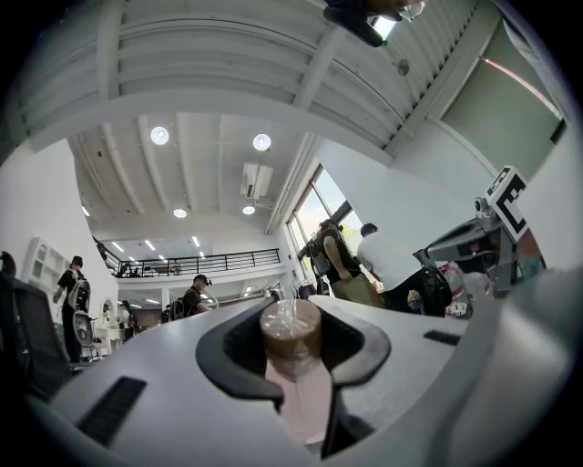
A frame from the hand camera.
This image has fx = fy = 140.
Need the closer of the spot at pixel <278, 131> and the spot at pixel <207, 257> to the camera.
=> spot at pixel <278, 131>
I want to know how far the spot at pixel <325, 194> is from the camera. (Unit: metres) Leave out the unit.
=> 4.36
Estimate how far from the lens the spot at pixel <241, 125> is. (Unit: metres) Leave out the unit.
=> 3.65
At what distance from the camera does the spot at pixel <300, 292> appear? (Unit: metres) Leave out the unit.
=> 4.79
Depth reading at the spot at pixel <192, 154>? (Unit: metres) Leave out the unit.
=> 3.96
